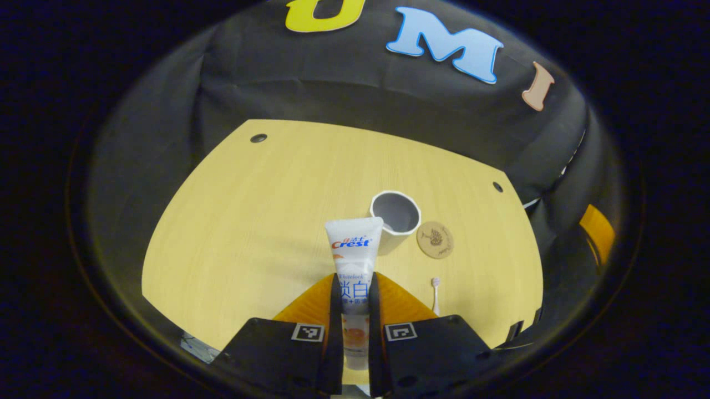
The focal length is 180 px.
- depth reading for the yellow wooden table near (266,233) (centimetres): 32
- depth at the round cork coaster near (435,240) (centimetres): 36
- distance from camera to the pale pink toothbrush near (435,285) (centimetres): 29
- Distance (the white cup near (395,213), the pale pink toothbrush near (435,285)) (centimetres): 19
